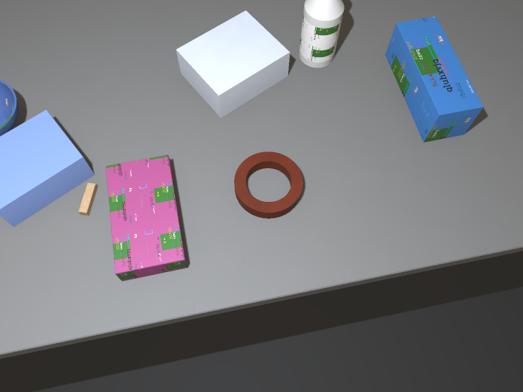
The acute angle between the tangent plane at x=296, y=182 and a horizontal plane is 0 deg.
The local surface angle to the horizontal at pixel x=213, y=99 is 90 deg.
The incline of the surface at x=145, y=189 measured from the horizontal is 0 deg.
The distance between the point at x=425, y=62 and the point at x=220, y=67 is 355 millimetres.
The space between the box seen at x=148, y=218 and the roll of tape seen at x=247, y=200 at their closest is 97 millimetres.
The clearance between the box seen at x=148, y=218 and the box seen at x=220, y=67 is 130 millimetres.
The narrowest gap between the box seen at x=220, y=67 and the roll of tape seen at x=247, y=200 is 108 millimetres.
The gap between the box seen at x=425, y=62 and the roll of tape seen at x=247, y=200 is 235 millimetres.
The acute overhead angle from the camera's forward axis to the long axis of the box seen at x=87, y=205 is 5 deg.
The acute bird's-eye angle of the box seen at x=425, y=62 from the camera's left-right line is 77 deg.
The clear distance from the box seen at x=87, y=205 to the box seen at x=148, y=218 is 25 millimetres.
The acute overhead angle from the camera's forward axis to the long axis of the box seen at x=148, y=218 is 14 deg.
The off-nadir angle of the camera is 26 deg.
